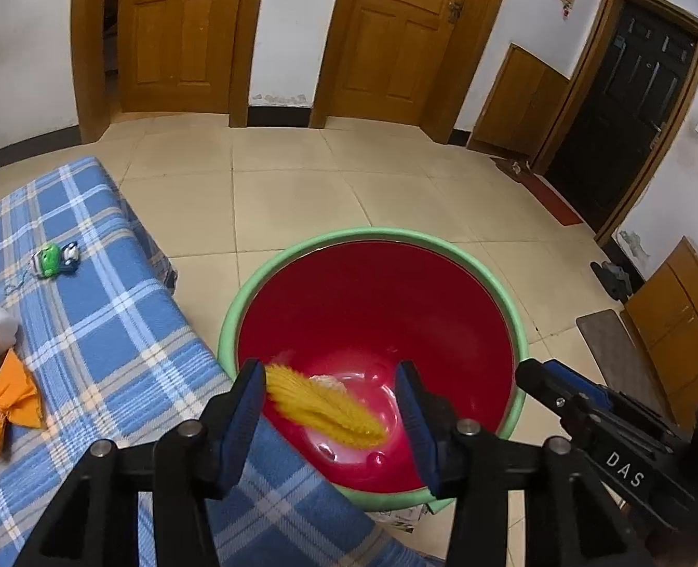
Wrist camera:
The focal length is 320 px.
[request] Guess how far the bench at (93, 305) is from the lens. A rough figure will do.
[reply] The bench at (93, 305) has a depth from the camera of 16 cm.
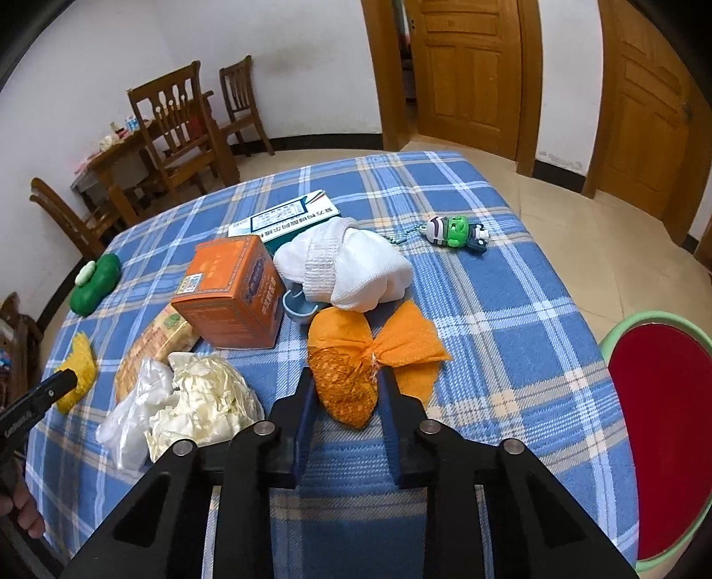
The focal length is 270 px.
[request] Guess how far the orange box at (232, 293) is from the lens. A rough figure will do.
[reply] The orange box at (232, 293) has a depth from the camera of 12 cm.
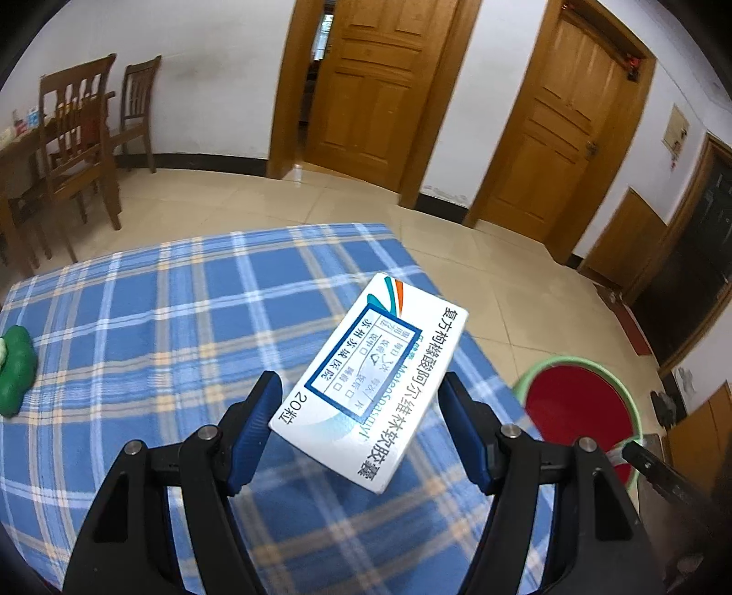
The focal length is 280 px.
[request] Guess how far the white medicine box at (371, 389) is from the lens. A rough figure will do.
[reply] The white medicine box at (371, 389) has a depth from the camera of 10 cm.
